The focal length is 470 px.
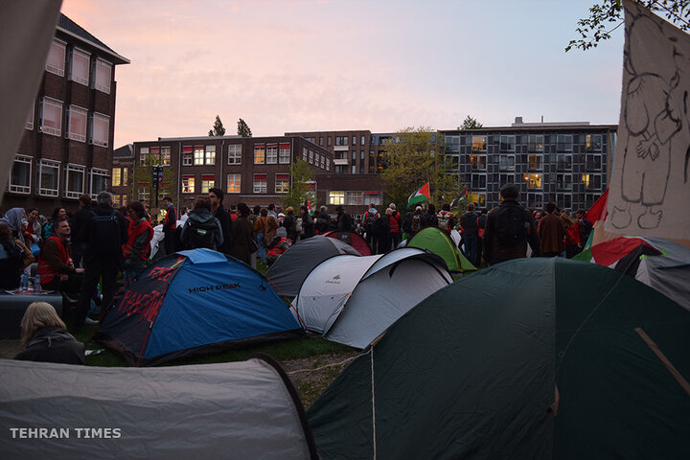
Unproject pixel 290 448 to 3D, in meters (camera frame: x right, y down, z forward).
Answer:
(-0.23, 0.94, 2.04)

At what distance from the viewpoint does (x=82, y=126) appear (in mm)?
28859

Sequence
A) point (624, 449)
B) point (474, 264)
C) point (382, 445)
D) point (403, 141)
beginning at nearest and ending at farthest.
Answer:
point (624, 449), point (382, 445), point (474, 264), point (403, 141)

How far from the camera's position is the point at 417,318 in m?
3.56

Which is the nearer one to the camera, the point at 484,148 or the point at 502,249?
the point at 502,249

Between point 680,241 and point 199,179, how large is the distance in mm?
58197

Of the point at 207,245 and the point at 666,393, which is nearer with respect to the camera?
the point at 666,393

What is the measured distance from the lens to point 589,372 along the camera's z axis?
107 inches

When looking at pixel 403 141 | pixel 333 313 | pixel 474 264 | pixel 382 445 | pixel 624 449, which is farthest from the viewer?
pixel 403 141

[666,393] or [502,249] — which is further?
[502,249]

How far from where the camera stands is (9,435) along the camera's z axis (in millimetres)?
1693

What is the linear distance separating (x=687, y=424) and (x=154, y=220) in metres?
16.7

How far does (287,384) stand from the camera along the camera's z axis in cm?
230

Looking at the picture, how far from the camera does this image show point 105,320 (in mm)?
6473

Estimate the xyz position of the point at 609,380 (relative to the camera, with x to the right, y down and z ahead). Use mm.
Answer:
(1512, 865, 2703)

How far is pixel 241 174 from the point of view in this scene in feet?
185

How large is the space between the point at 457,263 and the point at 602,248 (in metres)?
5.94

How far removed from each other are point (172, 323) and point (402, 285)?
2962 mm

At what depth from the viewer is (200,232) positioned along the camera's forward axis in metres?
7.72

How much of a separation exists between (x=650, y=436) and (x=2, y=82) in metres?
3.24

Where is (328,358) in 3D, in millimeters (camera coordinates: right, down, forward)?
(-214, 1644, 6020)

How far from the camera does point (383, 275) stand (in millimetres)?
6441

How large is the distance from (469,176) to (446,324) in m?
60.8
